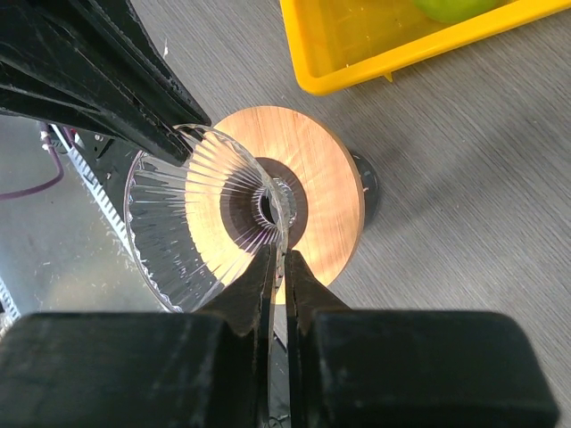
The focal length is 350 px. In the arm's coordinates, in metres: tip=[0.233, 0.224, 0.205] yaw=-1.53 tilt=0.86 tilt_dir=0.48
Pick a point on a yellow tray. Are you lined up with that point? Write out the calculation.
Yellow tray: pixel (345, 42)
Going straight down, the gripper lands at: (323, 236)
Gap right in the image ≈ -0.033 m, after correcting for the viewing angle (in raw pixels, the point is right of the landing spot)
Gap up in the image ≈ 0.152 m
Image right, in the arm's axes = (cos(yaw), sin(yaw)) = (cos(-1.53), sin(-1.53)) = (0.041, -0.999)
Image up, in the arm's axes = (-sin(yaw), cos(yaw)) = (0.999, 0.041)
Move = gap right * image right + gap up * image up = -0.033 * (0.041, -0.999) + 0.152 * (0.999, 0.041) = (0.150, 0.039) m
Goal = tip + move = (0.233, 0.224) + (0.150, 0.039) = (0.383, 0.263) m
Distance to move = sqrt(0.150^2 + 0.039^2) = 0.155 m
Lined up (within 0.02 m)? 0.155 >= 0.02, so no
